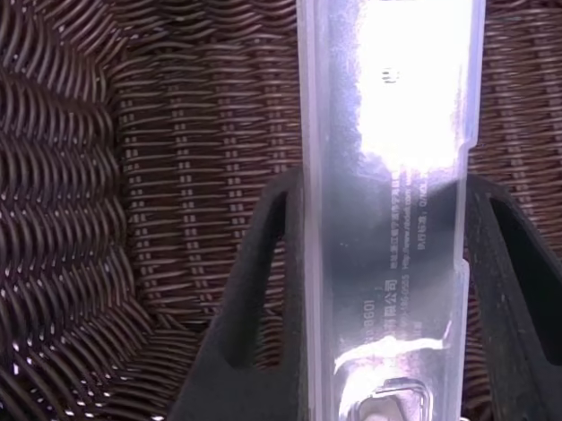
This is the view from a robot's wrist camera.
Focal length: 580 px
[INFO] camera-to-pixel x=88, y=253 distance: 23.3 centimeters
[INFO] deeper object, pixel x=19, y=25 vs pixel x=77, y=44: pixel x=77, y=44
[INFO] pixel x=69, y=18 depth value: 23.1 centimeters
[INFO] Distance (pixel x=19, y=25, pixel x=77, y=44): 3.7 centimeters
